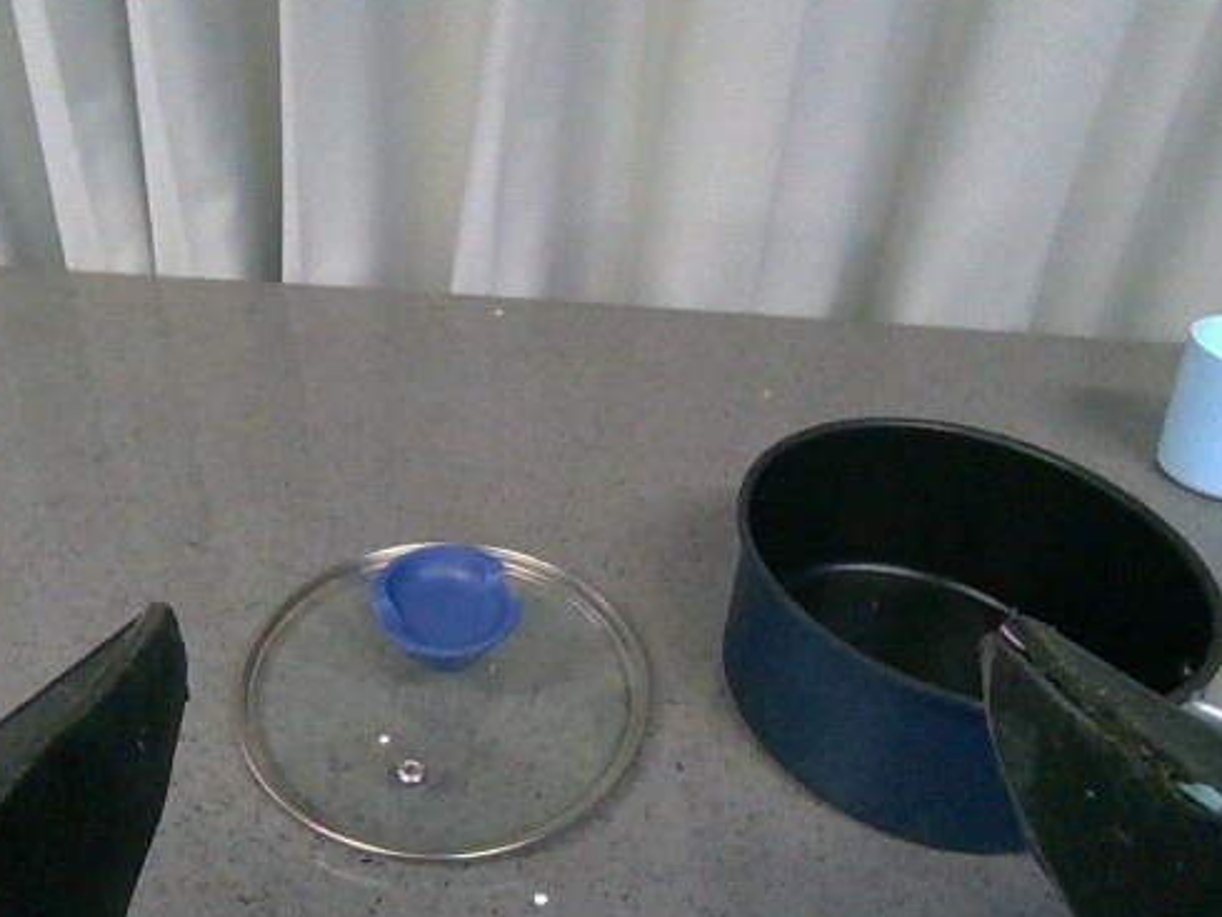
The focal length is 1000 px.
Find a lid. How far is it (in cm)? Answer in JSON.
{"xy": [443, 700], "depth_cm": 41.2}
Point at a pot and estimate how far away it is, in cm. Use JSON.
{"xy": [963, 623], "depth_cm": 45.0}
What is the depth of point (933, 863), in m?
0.35
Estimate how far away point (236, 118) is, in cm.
70.3
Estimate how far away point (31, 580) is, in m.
0.48
